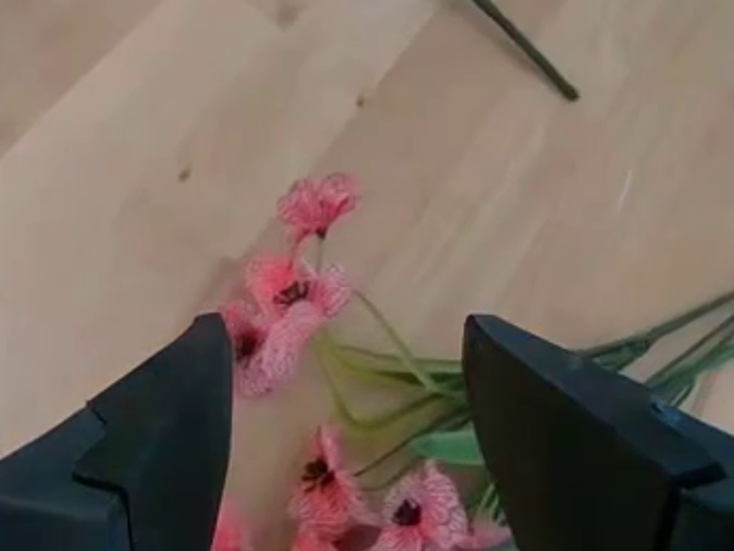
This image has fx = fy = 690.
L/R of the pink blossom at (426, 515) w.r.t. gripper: right
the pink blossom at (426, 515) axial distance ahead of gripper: 5.4cm
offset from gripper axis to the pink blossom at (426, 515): 2.9cm to the right; 8.0cm down
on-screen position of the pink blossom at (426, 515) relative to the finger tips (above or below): below
